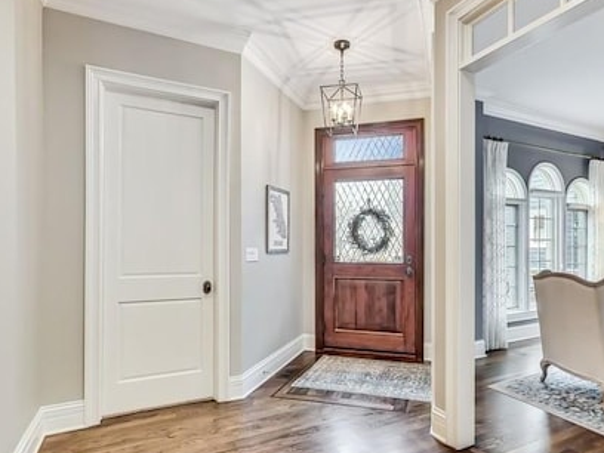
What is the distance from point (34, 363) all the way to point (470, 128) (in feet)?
9.59

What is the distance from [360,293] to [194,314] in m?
1.93

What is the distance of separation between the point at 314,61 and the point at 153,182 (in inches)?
71.8

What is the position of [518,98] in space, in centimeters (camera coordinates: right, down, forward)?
(250, -146, 485)

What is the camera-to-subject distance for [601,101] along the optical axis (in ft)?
15.8

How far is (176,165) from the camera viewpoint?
334 cm

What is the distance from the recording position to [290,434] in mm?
2725

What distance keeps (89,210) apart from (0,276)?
89cm

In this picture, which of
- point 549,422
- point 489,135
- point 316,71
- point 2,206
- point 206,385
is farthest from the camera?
point 489,135

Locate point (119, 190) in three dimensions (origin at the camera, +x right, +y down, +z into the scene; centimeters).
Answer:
(-125, -24, 315)

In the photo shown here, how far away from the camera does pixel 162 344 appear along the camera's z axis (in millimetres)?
3249

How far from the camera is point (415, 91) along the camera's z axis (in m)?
4.44

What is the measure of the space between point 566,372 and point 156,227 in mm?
3526

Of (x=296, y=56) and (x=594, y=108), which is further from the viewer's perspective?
(x=594, y=108)

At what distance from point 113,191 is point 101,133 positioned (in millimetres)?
390

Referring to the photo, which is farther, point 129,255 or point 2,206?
point 129,255

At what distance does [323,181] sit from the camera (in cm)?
482

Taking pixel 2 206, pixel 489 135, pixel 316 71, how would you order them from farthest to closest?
pixel 489 135 → pixel 316 71 → pixel 2 206

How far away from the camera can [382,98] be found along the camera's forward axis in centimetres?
460

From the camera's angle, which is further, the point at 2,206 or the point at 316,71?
the point at 316,71

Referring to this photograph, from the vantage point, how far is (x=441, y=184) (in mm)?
2597

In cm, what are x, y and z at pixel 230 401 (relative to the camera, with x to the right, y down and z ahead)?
(-54, 135, 332)

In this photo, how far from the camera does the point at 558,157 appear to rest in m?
5.70
